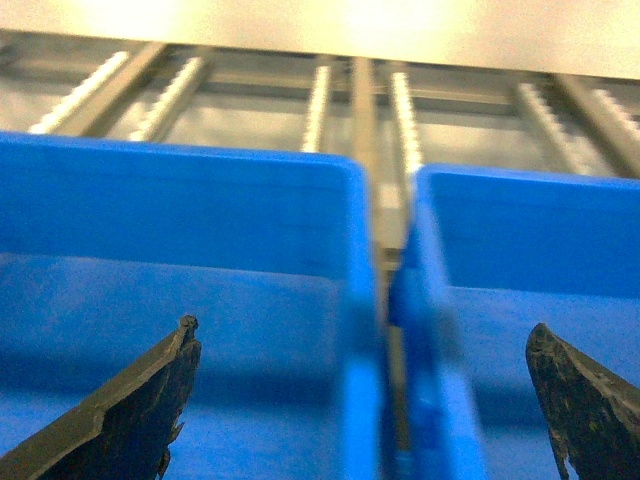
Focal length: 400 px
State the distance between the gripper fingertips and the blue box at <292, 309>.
333 mm
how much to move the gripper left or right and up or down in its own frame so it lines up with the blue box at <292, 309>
left 51 mm / down 199 mm
